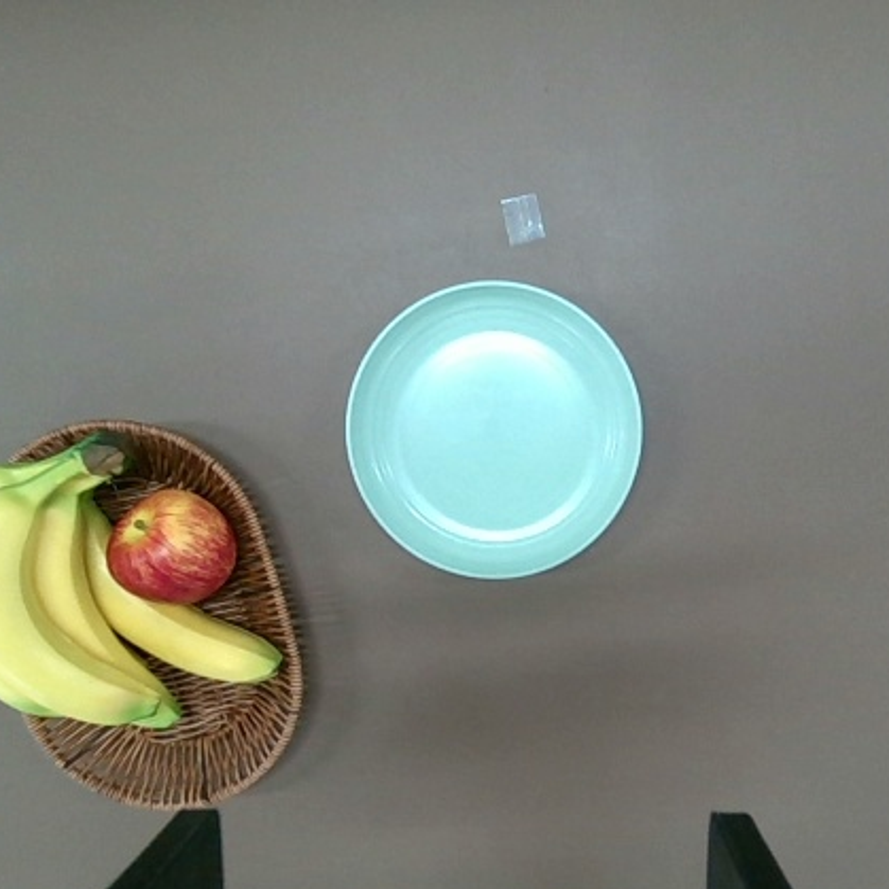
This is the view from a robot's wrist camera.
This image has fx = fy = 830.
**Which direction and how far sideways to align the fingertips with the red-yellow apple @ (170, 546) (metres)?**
Left 0.211 m

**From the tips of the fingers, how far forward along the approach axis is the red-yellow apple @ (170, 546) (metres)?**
Around 0.357 m

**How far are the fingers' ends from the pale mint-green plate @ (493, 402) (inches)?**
Around 16.7 in

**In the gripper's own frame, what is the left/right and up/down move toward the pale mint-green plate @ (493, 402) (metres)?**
Left 0.009 m, up 0.106 m

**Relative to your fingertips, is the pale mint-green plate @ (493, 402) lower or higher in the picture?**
Higher

